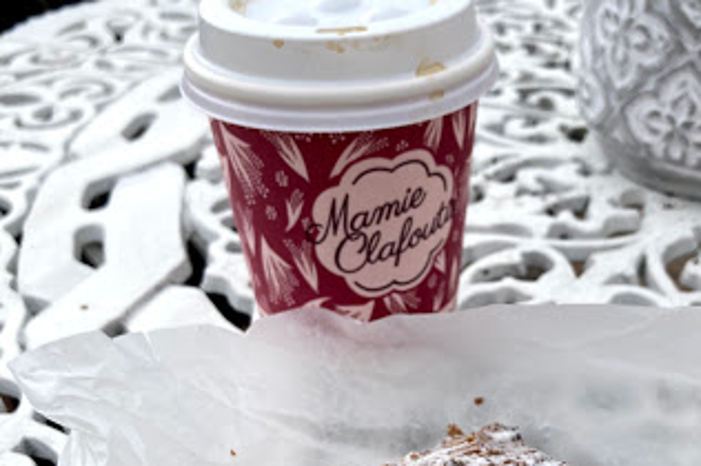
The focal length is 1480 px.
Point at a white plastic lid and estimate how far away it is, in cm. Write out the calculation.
Position in the image: (338, 49)
Edge pixels: (185, 56), (491, 43)
Span in pixels = sqrt((491 - 185)**2 + (56 - 43)**2) = 306 px
Actual span ~ 7.8 cm
Distance from the camera = focal length * actual span / span in pixels = 1480 * 7.8 / 306 = 37.7 cm
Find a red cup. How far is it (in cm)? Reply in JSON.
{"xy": [344, 132], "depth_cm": 37.6}
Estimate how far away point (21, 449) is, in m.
0.40
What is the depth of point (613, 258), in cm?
46.6
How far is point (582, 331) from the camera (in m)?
0.41
